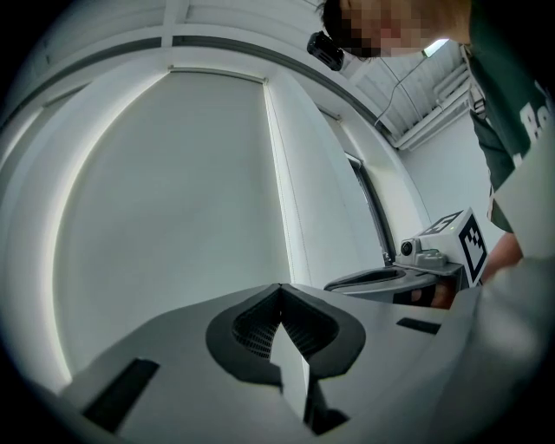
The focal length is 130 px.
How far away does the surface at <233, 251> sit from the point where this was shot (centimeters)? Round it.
approx. 31 centimeters
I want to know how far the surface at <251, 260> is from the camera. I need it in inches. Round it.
approx. 13 inches
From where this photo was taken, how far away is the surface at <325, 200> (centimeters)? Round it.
approx. 26 centimeters
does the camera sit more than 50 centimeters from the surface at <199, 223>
no
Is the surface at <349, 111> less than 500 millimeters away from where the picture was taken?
no
